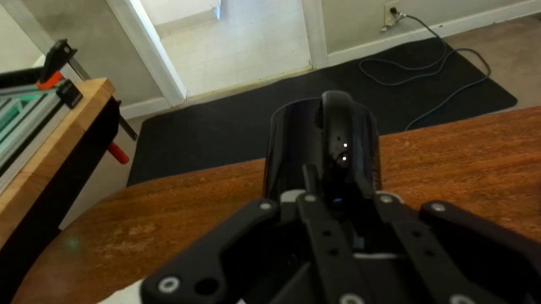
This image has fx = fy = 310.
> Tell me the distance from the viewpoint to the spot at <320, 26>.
Roughly 162.3 centimeters.
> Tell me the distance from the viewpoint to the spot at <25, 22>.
Roughly 159.1 centimeters.
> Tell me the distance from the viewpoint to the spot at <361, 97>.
Roughly 151.2 centimeters.
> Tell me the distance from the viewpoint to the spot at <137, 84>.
Roughly 187.8 centimeters.
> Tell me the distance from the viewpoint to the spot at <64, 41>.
Roughly 57.2 centimeters.
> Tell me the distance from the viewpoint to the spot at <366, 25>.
Roughly 164.2 centimeters.
